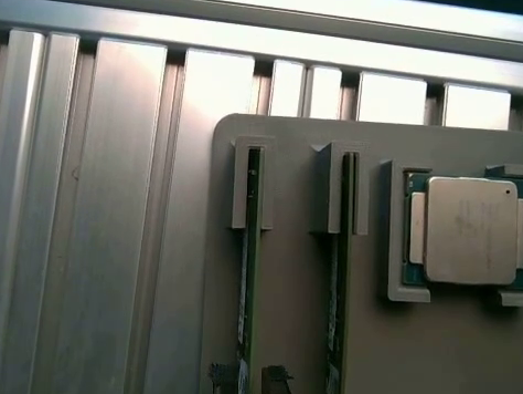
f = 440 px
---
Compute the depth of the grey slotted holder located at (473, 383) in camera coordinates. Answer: 7.4 inches
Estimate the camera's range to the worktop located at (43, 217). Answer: 7.3 inches
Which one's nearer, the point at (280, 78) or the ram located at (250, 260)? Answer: the ram located at (250, 260)
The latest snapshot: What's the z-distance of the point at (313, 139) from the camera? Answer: 7.6 inches
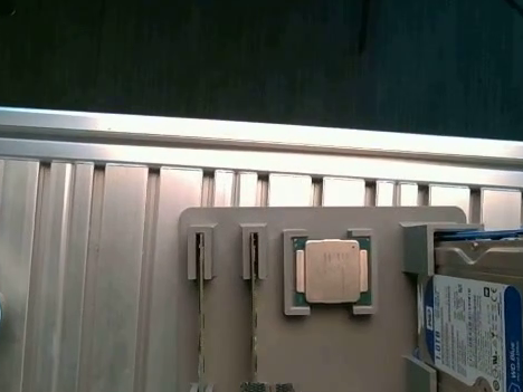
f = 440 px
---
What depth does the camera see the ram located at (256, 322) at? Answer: 11.9 inches
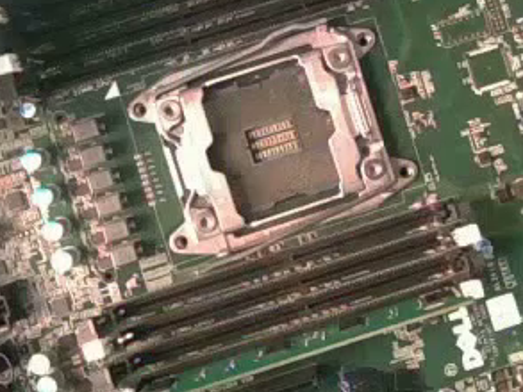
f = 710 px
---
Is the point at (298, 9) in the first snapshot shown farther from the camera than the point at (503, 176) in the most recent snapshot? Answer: no
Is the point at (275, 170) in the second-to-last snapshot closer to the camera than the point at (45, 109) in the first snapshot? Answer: no
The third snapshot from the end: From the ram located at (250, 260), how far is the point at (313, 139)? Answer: 2.6 inches
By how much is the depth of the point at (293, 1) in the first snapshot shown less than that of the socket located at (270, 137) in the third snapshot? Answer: 3.3 inches
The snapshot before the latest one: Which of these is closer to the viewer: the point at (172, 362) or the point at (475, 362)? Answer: the point at (475, 362)
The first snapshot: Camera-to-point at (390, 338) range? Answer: 7.3 inches
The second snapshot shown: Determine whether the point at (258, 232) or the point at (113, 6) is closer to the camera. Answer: the point at (258, 232)
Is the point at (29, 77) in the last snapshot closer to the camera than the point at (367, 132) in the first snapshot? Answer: no
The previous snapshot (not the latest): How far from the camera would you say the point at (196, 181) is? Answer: 12.7 inches
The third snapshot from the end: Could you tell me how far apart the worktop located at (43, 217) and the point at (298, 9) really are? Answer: 5.9 inches
